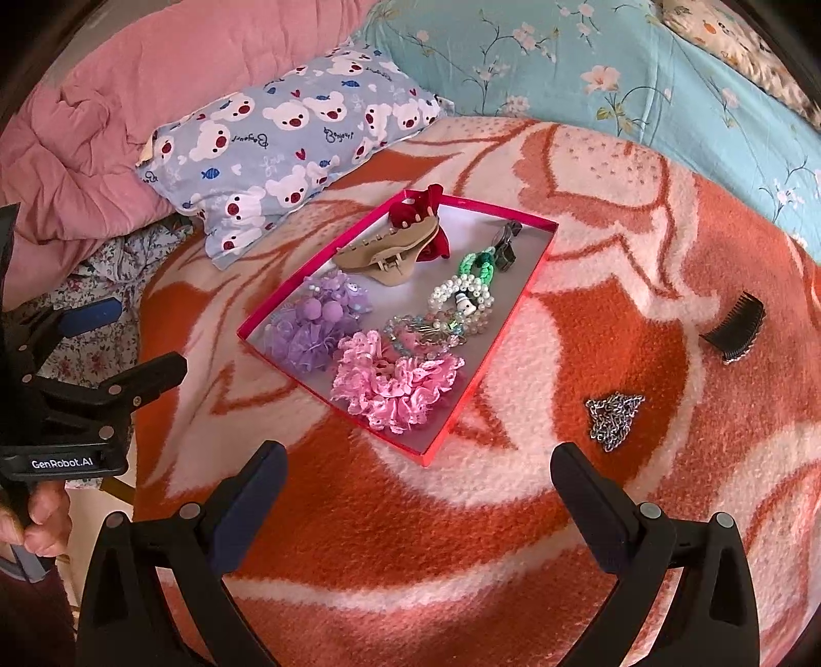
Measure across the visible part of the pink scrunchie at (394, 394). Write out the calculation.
Actual size ≈ 6.8 cm
Edge pixels: (337, 368), (437, 399)
Size in the image = √((437 − 337)² + (399 − 368)²) = 105 px
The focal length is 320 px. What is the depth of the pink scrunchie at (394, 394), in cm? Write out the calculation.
Depth = focal length × actual size / size in the image = 320 × 6.8 / 105 = 20.7 cm
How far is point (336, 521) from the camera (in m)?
0.186
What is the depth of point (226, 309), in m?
0.334
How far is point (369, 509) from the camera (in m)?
0.190
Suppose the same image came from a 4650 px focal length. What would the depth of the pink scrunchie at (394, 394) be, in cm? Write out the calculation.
Depth = focal length × actual size / size in the image = 4650 × 6.8 / 105 = 301.1 cm
